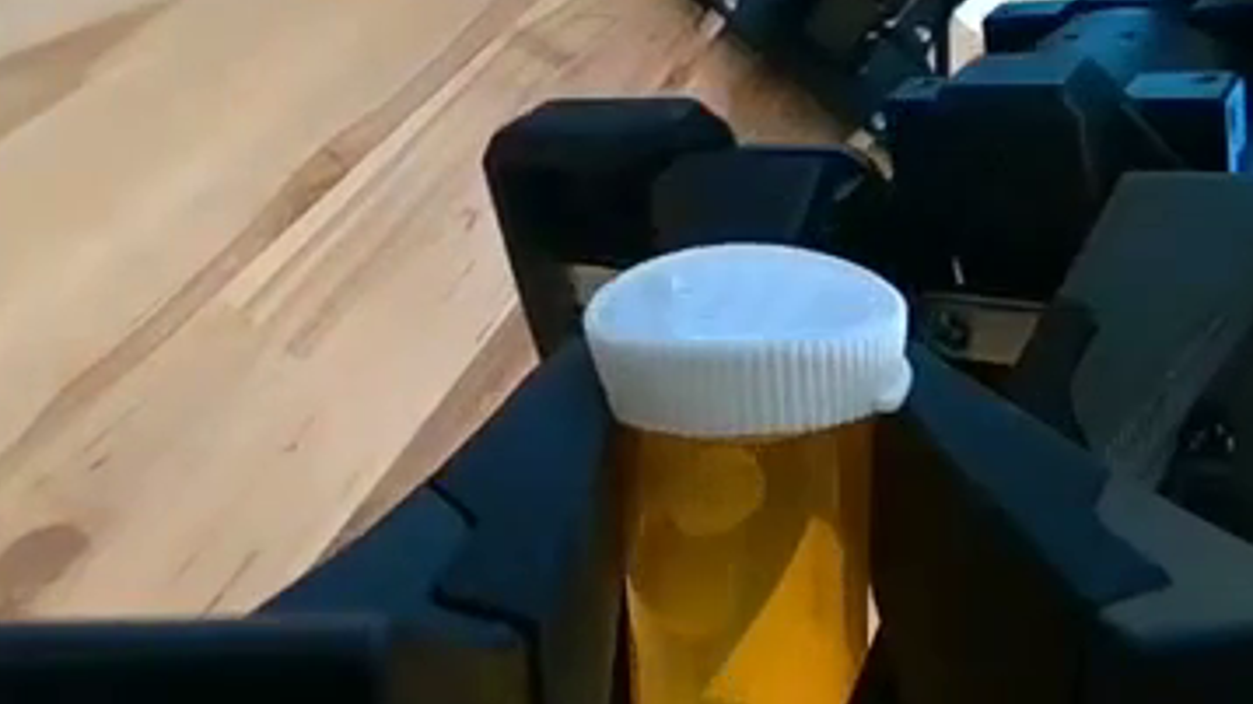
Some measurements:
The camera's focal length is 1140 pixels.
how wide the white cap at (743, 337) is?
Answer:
25 millimeters
